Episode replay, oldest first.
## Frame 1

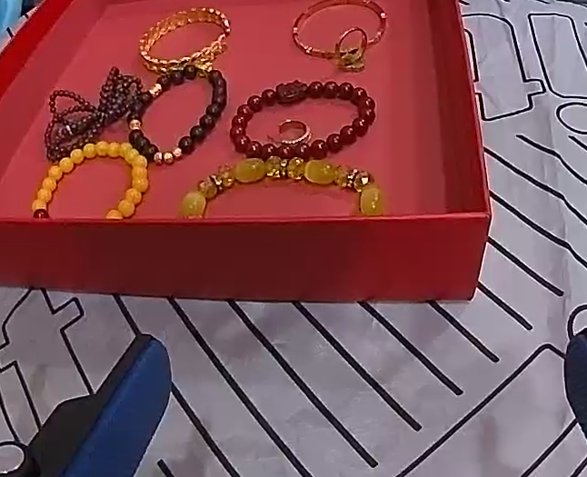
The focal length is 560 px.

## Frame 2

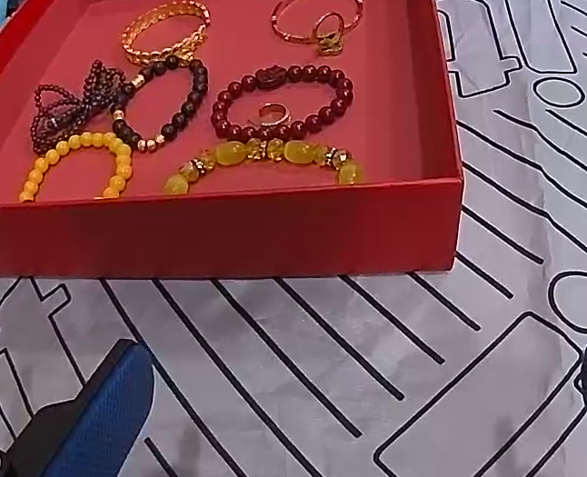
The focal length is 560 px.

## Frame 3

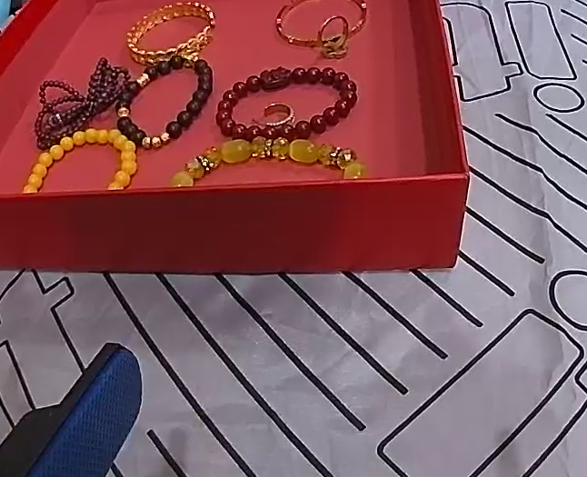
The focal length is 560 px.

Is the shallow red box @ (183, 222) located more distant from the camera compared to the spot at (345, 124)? Nope
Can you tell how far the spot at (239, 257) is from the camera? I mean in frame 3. 208 millimeters
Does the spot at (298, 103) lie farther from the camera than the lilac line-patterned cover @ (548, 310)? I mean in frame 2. Yep
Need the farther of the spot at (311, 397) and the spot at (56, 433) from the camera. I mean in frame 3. The spot at (311, 397)
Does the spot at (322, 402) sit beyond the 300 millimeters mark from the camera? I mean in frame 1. Nope
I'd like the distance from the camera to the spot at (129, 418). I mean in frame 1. 94 millimeters
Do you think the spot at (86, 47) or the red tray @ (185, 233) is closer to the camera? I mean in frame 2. The red tray @ (185, 233)
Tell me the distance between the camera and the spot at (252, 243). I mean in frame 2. 193 millimeters
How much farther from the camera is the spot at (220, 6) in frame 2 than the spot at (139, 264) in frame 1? 142 millimeters
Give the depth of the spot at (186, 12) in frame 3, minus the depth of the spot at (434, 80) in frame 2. 123 millimeters
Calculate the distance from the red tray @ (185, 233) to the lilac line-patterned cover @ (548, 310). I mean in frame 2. 130 millimeters
